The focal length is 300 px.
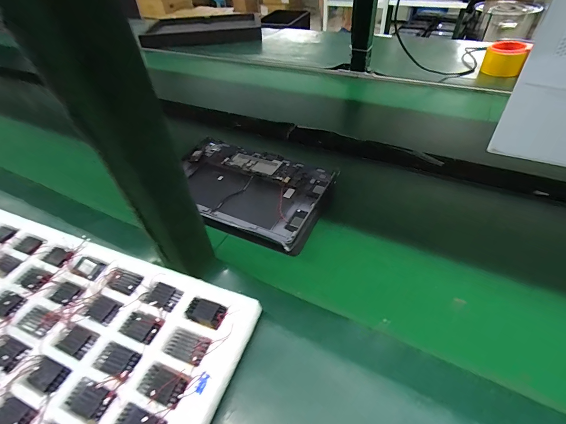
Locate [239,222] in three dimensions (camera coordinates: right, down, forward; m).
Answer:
(-0.059, 0.014, 0.402)

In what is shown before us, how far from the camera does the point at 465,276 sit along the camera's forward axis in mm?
438

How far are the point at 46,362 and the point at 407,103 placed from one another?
2.703 ft

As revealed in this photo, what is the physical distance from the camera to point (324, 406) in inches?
10.34

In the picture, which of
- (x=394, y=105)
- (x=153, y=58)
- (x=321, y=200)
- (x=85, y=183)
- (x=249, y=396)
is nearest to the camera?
(x=249, y=396)

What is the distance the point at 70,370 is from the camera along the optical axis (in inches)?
11.08

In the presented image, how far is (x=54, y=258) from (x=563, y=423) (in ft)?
1.772

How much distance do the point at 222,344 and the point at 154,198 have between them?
0.152m

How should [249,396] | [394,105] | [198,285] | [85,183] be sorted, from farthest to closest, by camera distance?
[85,183], [394,105], [198,285], [249,396]

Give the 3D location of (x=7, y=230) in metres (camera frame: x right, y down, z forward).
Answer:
(-0.380, 0.025, 0.414)

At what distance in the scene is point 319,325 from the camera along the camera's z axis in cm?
31.5

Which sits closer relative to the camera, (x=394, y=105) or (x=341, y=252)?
(x=341, y=252)

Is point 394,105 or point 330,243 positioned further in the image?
point 394,105

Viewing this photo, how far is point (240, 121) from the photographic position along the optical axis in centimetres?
63.4

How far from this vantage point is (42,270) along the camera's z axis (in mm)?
364

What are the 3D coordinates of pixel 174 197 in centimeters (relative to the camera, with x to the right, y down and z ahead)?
(-10.8, -1.4, 29.7)

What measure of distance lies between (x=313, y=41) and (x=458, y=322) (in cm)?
107.0

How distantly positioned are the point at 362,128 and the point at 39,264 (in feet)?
2.487

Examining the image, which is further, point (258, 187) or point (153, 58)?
point (153, 58)

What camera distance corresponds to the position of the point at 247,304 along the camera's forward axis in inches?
11.81

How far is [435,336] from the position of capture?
1.416 feet

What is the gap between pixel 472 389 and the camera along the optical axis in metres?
0.263

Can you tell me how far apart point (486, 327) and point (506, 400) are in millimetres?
177
